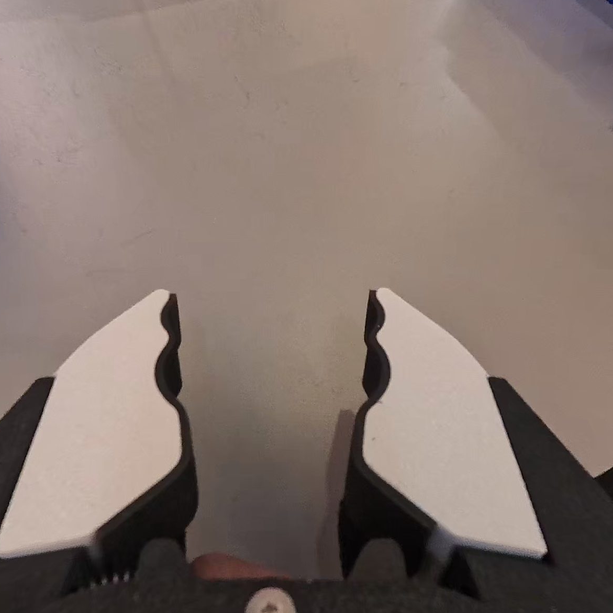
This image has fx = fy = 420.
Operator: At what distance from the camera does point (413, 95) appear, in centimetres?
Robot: 29.7 cm.
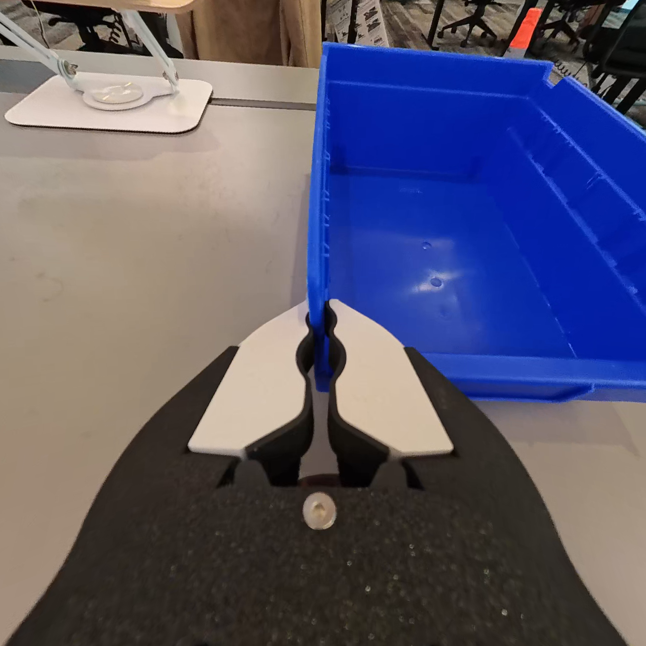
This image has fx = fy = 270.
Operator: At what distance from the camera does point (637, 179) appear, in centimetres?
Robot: 17.7 cm.
